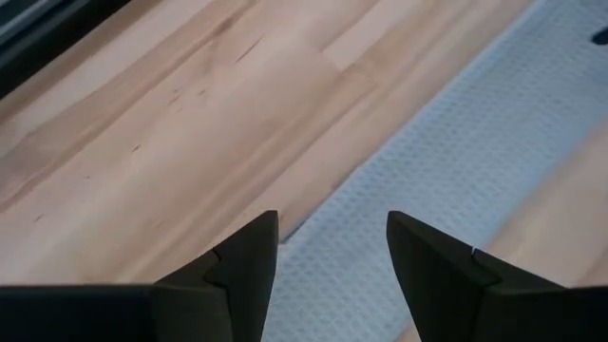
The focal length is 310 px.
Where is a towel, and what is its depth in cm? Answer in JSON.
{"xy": [456, 180], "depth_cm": 22.7}
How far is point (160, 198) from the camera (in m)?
0.215
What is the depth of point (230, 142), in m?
0.223
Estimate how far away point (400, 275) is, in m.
0.095
